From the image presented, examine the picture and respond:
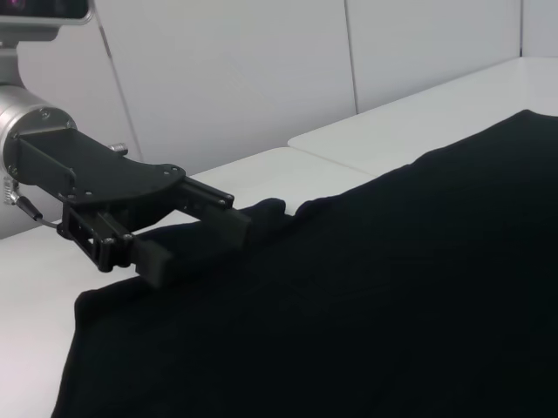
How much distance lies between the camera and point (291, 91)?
2.948 feet

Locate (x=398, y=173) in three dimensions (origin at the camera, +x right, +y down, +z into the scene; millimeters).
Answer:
(138, -45, 645)

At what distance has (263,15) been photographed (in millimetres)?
838

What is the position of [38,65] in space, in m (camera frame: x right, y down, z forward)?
(-0.325, -0.192, 0.706)

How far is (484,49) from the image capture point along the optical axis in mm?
1050

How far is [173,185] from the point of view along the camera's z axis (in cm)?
37.2

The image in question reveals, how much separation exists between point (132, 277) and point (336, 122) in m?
0.563

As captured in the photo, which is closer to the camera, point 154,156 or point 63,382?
point 63,382

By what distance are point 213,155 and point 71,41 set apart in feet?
0.867

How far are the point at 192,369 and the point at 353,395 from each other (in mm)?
120

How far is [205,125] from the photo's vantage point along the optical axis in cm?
84.4

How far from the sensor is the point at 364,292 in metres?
0.437

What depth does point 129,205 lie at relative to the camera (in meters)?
0.353

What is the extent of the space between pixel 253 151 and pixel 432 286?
0.524 m

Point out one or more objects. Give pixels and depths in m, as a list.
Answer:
- rumpled short sleeve (266,213): 0.581 m

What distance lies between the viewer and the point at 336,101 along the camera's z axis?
944 mm

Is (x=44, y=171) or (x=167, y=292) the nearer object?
(x=44, y=171)

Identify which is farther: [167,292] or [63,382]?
[167,292]
